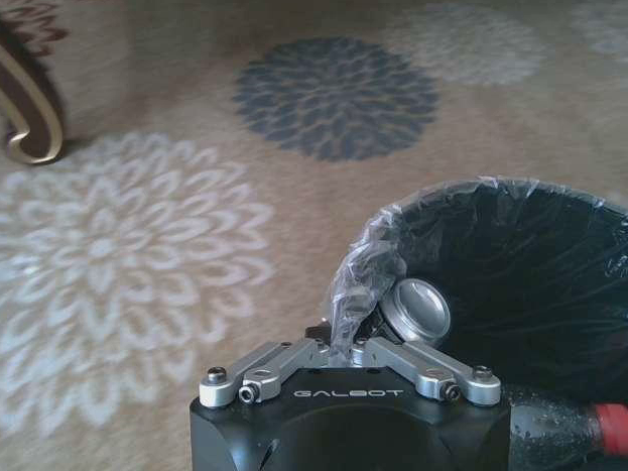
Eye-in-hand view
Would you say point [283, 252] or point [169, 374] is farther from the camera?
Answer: Point [283, 252].
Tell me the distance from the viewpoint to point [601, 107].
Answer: 73 cm.
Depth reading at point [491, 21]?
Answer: 91 cm.
